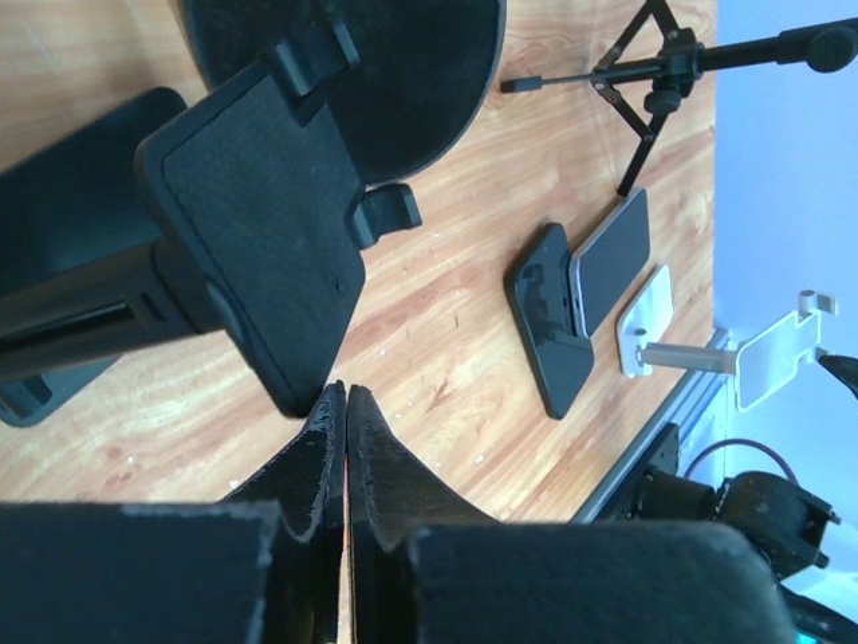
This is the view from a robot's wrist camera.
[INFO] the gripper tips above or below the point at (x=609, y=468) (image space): Above.
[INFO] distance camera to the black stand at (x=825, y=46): 0.303 m.
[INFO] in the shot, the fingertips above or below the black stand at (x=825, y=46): Below.
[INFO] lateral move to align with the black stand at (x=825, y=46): Right 0.250 m.
